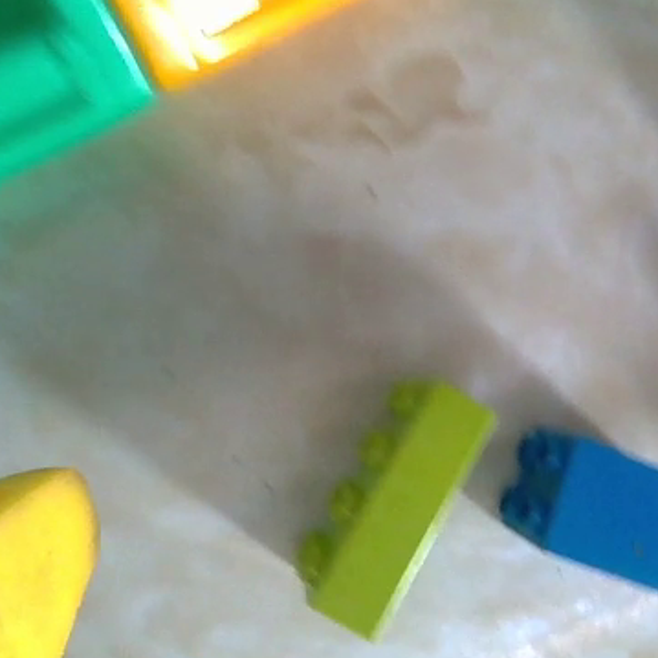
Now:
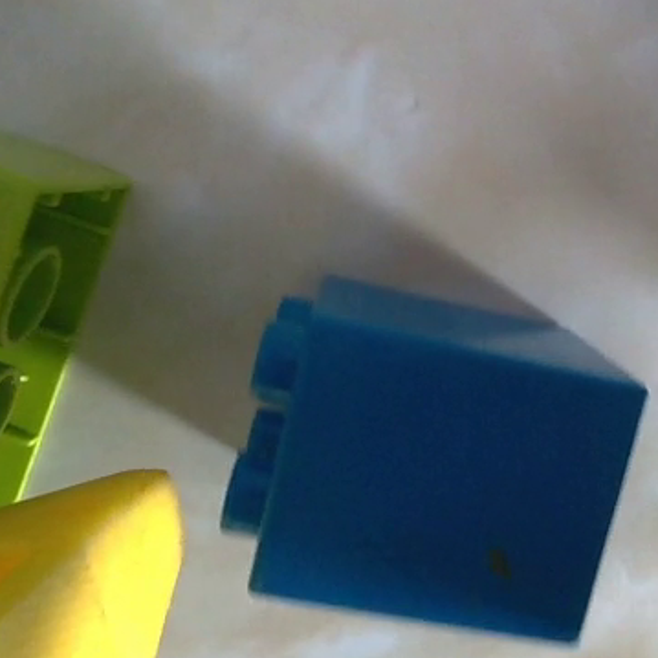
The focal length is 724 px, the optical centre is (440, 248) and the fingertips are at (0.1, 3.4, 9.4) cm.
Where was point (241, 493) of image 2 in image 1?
[518, 507]
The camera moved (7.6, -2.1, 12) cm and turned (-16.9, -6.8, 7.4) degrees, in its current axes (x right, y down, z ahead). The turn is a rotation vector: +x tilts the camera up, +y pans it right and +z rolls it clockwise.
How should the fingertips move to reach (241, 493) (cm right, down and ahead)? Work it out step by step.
Same point in image 1: (518, 507)
Lens distortion: small
Without the rotation = (518, 507) rotated by (16.9, 6.8, -7.4) degrees = (618, 270)
Disparity in x = 618 − 241 = 377 px
Pixels from centre = 618 − 440 = 178 px
Depth = (focal length × move right − pixels from centre × move ahead) / disparity = (724 × 7.6 − 178 × 12) / 377 = (5502.4 − 2136) / 377 = 3366.4 / 377 = 8.9 cm
Right of the camera = (x − centre x) × depth / focal length = (241 − 440) × 8.9 / 724 = -2.4 cm
Down from the camera = (y − centre y) × depth / focal length = (493 − 248) × 8.9 / 724 = 3.0 cm
From the fingertips = (right, down, depth) − fingertips = (-2.4, 3.0, 8.9) − (0.1, 3.4, 9.4) = (-2.5, -0.4, -0.5) cm
Between the fingers? maybe
